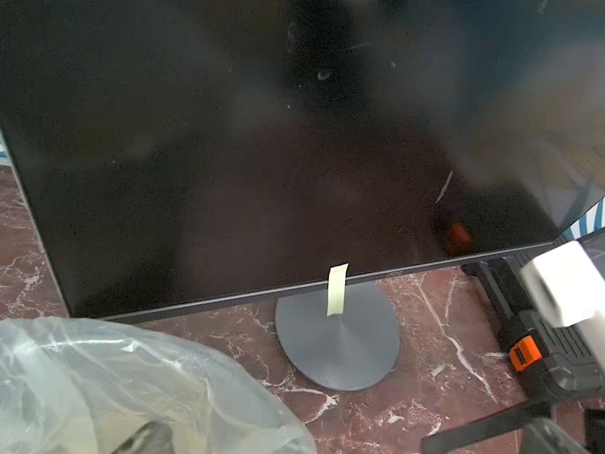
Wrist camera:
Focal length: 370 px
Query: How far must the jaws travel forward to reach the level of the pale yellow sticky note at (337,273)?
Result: Something like 9.9in.
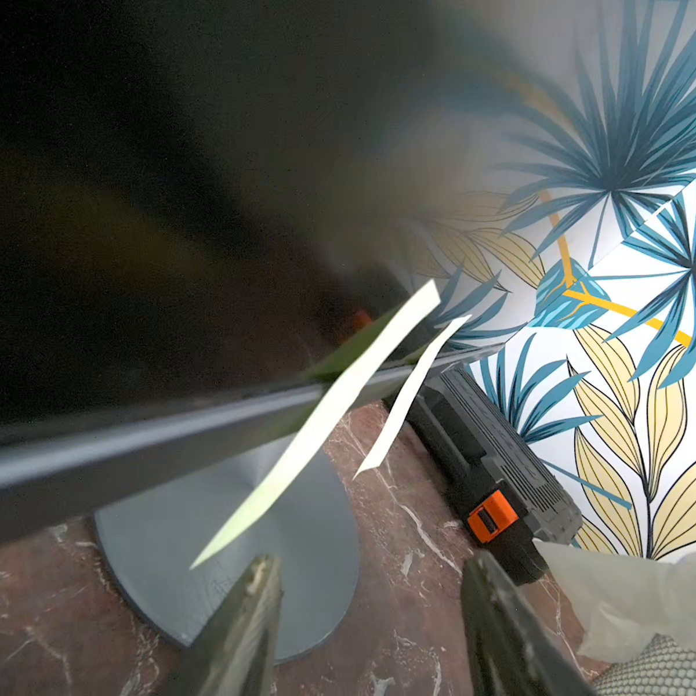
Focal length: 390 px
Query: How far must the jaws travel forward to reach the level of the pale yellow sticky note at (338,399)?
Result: Something like 0.3in.
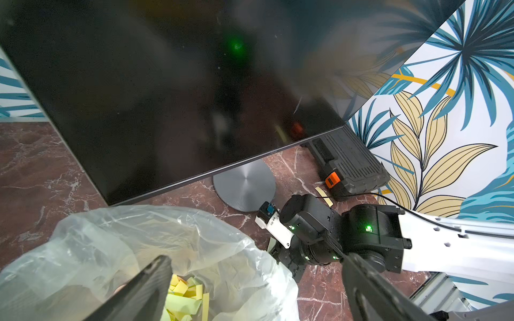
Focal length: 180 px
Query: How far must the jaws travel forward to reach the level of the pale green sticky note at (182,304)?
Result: Something like 4.0in.
